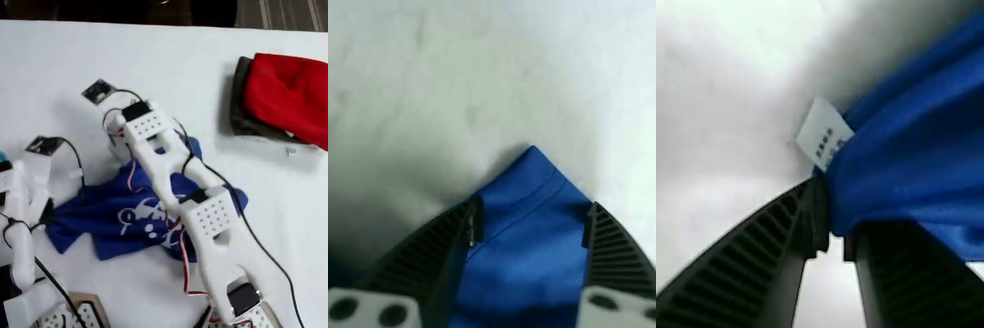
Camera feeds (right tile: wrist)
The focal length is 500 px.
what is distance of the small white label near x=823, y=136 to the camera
Roughly 11.8 cm.
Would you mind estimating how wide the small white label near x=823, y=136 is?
Roughly 1.1 cm.
